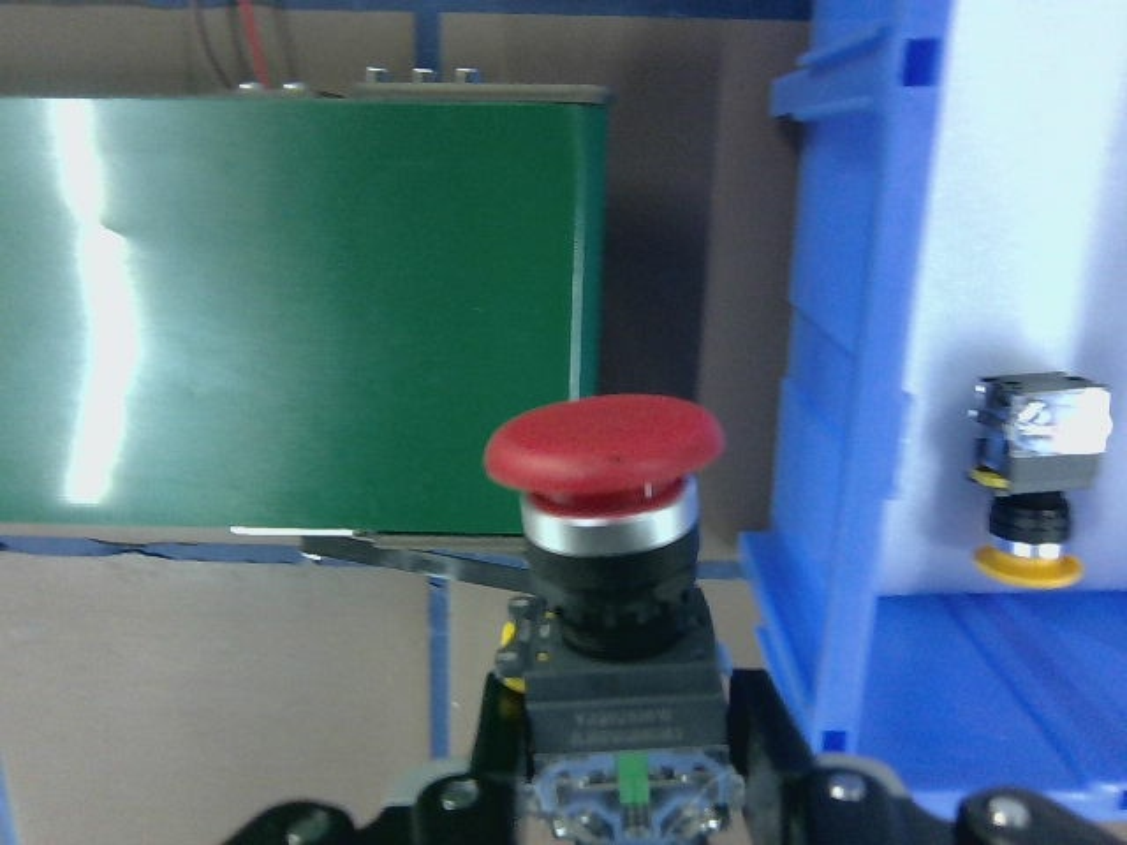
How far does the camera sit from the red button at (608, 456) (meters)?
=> Approximately 0.131 meters
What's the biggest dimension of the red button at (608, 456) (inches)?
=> Approximately 1.6 inches
